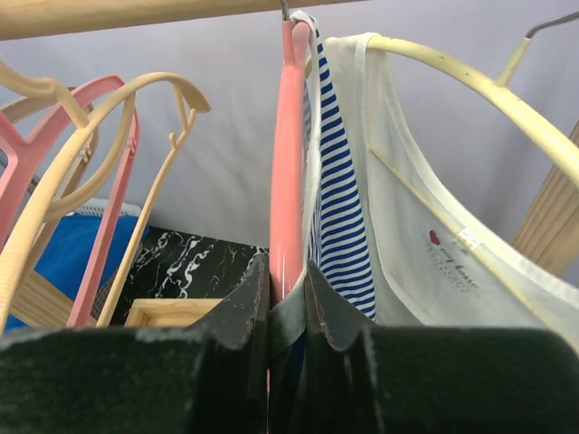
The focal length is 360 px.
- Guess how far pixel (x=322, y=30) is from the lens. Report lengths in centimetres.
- 37.9 centimetres
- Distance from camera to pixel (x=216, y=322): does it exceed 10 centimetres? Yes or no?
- no
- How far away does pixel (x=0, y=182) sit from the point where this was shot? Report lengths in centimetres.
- 22.6 centimetres
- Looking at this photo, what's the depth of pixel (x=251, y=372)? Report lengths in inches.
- 2.4 inches
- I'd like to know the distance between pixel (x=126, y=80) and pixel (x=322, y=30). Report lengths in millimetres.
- 302 millimetres
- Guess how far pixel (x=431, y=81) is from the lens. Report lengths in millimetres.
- 385 millimetres
